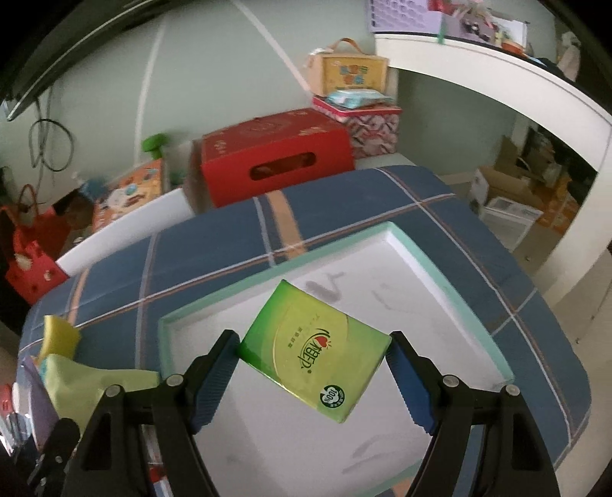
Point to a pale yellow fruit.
I can't spot any pale yellow fruit.
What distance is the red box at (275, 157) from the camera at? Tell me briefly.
Maybe 0.447 m.
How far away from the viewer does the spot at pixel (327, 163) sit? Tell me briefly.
Somewhere near 0.487 m.
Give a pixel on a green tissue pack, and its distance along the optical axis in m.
(311, 346), 0.099 m
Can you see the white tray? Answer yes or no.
Yes.
